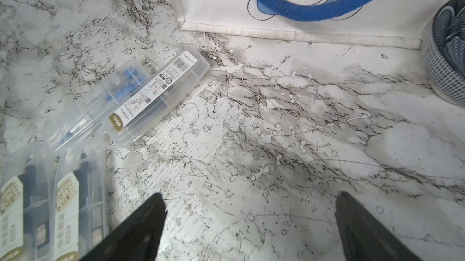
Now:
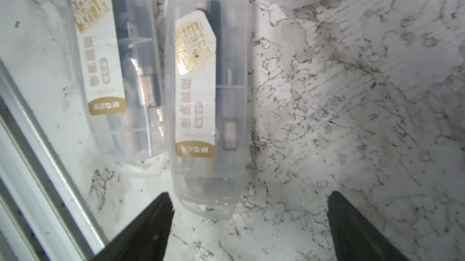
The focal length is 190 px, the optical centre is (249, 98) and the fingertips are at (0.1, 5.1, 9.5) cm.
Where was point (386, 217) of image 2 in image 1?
[219, 252]
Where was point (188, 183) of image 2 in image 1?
out of view
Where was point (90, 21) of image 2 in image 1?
[8, 205]
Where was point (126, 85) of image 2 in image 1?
[26, 236]
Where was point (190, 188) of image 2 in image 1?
out of view
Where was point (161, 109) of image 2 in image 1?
[49, 242]
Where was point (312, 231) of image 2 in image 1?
out of view
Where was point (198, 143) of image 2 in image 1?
[67, 254]
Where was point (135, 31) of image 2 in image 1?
[37, 199]
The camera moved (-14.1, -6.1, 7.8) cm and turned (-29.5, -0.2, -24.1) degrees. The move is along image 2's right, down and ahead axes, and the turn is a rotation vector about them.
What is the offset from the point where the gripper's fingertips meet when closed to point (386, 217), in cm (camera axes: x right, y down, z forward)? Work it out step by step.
Match in image 1: (219, 252)
Lens distortion: small
Corrected for the turn = (219, 252) rotated by (29.5, 0.2, 24.1) degrees = (195, 113)
Disparity in x = 195 - 386 = -191 px
Pixels from centre = 195 - 249 = -54 px
Depth = (focal length * move right - pixels from centre * move ahead) / disparity = (190 * (-14.1) - (-54) * 7.8) / (-191) = (-2679 - (-421.2)) / (-191) = -2257.8 / (-191) = 11.8 cm
Right of the camera ~ 8.5 cm
Down from the camera ~ 6.9 cm
Offset = (right, down, depth) - fingertips = (8.5, 6.9, 11.8) - (0.1, 5.1, 9.5) = (8.4, 1.8, 2.3) cm
Between the fingers? no
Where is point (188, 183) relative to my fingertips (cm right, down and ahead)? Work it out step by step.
Match in image 1: out of view, so can't triangulate
Depth ~ 10.6 cm
Right of the camera ~ -3.4 cm
Down from the camera ~ 4.5 cm
Offset = (right, down, depth) - fingertips = (-3.4, 4.5, 10.6) - (0.1, 5.1, 9.5) = (-3.5, -0.6, 1.1) cm
Between the fingers? maybe
